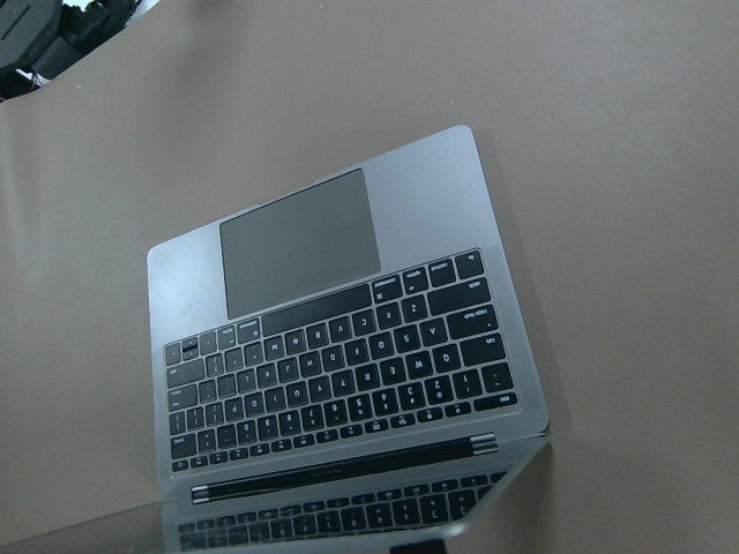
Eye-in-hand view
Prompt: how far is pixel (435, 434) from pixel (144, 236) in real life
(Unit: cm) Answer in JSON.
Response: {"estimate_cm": 32.9}

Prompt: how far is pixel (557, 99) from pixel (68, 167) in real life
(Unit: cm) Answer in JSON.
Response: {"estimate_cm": 49.5}

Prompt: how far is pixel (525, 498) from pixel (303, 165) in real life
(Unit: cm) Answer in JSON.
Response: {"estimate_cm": 29.3}

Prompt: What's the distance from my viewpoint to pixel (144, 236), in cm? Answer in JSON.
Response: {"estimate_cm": 49.8}

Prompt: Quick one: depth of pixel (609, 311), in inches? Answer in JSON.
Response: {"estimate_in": 12.5}

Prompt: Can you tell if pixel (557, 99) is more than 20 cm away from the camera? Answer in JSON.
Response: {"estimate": true}

